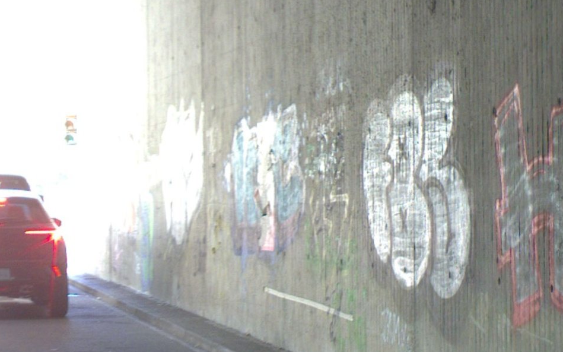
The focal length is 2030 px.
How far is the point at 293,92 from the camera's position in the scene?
18.6 metres

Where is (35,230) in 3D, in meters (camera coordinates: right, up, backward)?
(-2.93, -0.64, -24.12)

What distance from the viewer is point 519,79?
11.9 meters

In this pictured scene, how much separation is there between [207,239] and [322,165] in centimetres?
637

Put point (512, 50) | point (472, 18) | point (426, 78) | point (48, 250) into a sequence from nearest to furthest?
point (512, 50)
point (472, 18)
point (426, 78)
point (48, 250)

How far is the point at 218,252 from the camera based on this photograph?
22.9 meters

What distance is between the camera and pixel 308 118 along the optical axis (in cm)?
1789

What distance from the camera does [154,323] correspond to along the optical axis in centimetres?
2477

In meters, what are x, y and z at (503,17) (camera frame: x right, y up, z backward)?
(1.32, 0.94, -12.17)

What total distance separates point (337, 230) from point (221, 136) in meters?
6.08

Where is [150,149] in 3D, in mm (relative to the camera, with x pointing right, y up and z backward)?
(-1867, 380, -28871)

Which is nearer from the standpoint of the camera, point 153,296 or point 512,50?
point 512,50

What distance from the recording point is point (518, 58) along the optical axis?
39.0 ft

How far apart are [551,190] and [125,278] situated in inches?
831

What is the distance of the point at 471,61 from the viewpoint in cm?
1284

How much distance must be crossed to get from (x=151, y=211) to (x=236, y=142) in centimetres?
732

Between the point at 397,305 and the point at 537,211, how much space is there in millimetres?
3344

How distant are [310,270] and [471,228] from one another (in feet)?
16.3

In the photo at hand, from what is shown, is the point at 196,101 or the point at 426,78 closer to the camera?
the point at 426,78

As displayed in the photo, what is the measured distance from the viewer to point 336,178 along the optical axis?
664 inches

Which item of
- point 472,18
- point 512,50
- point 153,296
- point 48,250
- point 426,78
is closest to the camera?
point 512,50

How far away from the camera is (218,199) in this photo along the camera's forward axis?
22.7m
